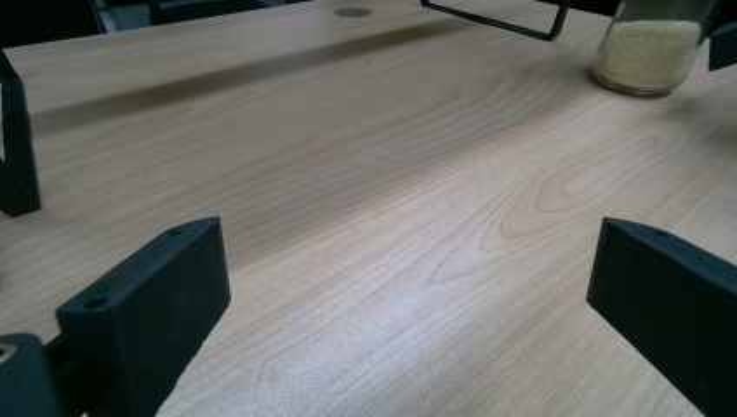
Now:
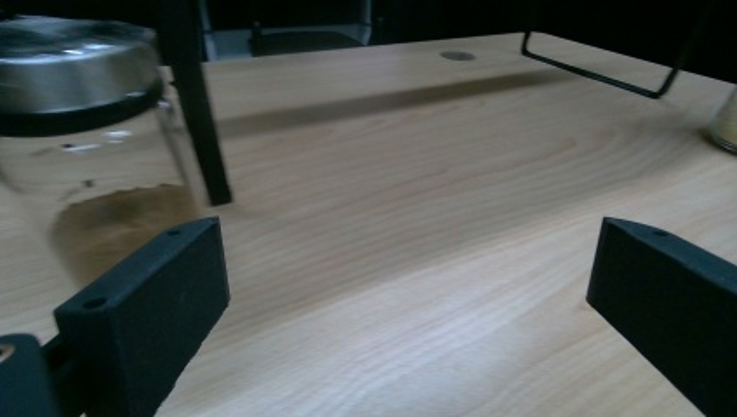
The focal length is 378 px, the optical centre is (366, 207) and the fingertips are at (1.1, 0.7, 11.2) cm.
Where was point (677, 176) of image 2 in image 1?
[558, 123]
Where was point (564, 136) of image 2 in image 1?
[449, 88]
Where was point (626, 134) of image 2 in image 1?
[513, 80]
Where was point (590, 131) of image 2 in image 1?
[477, 80]
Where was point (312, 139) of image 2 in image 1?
[163, 122]
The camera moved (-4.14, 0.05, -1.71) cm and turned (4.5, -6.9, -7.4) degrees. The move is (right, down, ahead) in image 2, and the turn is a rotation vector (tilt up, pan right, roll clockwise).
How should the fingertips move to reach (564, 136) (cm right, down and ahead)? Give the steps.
Match in image 1: (449, 88)
Lens distortion: small
With the camera's turn undone = (449, 88) rotated by (-4.5, 6.9, 7.4) degrees = (509, 131)
Shift in x = 509 - 564 = -55 px
Pixels from centre = 509 - 366 = 143 px
Depth = (focal length × move right - pixels from centre × move ahead) / shift = (378 × (-4.14) - 143 × (-1.71)) / (-55) = (-1564.92 - (-244.53)) / (-55) = -1320.39 / (-55) = 24.0 cm
Right of the camera ≈ 12.7 cm
Down from the camera ≈ -4.6 cm
From the fingertips = (right, down, depth) - fingertips = (12.7, -4.6, 24.0) - (1.1, 0.7, 11.2) = (11.6, -5.3, 12.8) cm
Is that point where the fingertips would close? no
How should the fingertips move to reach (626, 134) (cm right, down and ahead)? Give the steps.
Match in image 1: (513, 80)
Lens distortion: small
With the camera's turn undone = (513, 80) rotated by (-4.5, 6.9, 7.4) degrees = (578, 129)
Shift in x = 578 - 626 = -48 px
Pixels from centre = 578 - 366 = 212 px
Depth = (focal length × move right - pixels from centre × move ahead) / shift = (378 × (-4.14) - 212 × (-1.71)) / (-48) = (-1564.92 - (-362.52)) / (-48) = -1202.4 / (-48) = 25.1 cm
Right of the camera ≈ 17.5 cm
Down from the camera ≈ -4.9 cm
From the fingertips = (right, down, depth) - fingertips = (17.5, -4.9, 25.1) - (1.1, 0.7, 11.2) = (16.4, -5.6, 13.9) cm
Is that point where the fingertips would close? no
